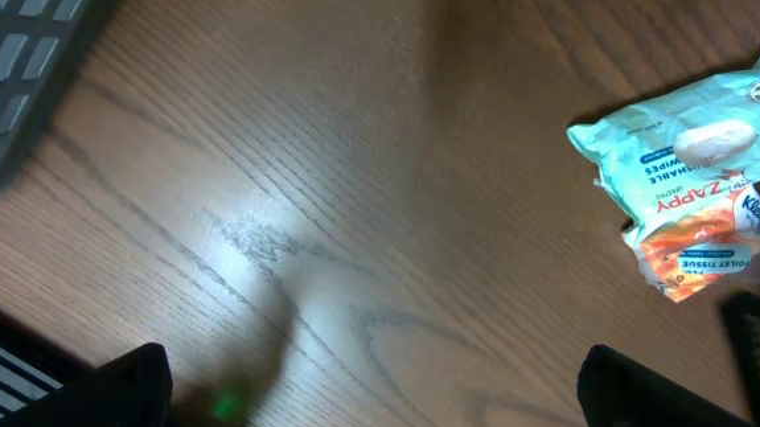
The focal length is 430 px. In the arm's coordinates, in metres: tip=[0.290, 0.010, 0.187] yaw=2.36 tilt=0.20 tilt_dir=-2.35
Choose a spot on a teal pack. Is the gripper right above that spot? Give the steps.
Teal pack: at (662, 189)
Spot straight below the gripper: (374, 191)
Gap right in the image ≈ 0.165 m
Gap up in the image ≈ 0.011 m
Image right, in the arm's axes = (cos(yaw), sin(yaw)) = (cos(2.36), sin(2.36)) = (-0.710, 0.704)
Image up, in the arm's axes = (-sin(yaw), cos(yaw)) = (-0.704, -0.710)
Move = gap right * image right + gap up * image up = 0.165 * (-0.710, 0.704) + 0.011 * (-0.704, -0.710) = (-0.125, 0.108) m
New position = tip + move = (0.290, 0.010) + (-0.125, 0.108) = (0.165, 0.118) m
Distance to move = sqrt((-0.125)^2 + 0.108^2) = 0.165 m
Lined up (within 0.02 m)? 0.165 >= 0.02, so no
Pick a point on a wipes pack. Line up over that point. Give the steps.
Wipes pack: at (682, 150)
Spot straight below the gripper: (374, 191)
Gap right in the image ≈ 0.175 m
Gap up in the image ≈ 0.033 m
Image right, in the arm's axes = (cos(yaw), sin(yaw)) = (cos(2.36), sin(2.36)) = (-0.710, 0.704)
Image up, in the arm's axes = (-sin(yaw), cos(yaw)) = (-0.704, -0.710)
Move = gap right * image right + gap up * image up = 0.175 * (-0.710, 0.704) + 0.033 * (-0.704, -0.710) = (-0.147, 0.100) m
New position = tip + move = (0.290, 0.010) + (-0.147, 0.100) = (0.143, 0.110) m
Distance to move = sqrt((-0.147)^2 + 0.100^2) = 0.178 m
Already lined up (within 0.02 m)? 0.178 >= 0.02, so no
